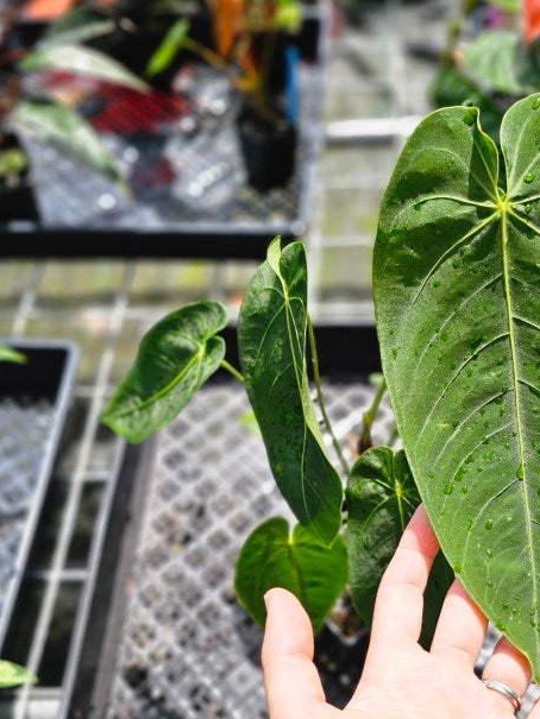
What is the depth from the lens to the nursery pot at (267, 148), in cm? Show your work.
Edge pixels: (248, 103), (265, 193)
Real span parallel to the image plane ≈ 6.7 cm
Span in pixels = sqrt((265 - 248)^2 + (193 - 103)^2) = 92 px
Focal length ≈ 930 px
Depth = focal length * real span / span in pixels = 930 * 6.7 / 92 = 67.7 cm
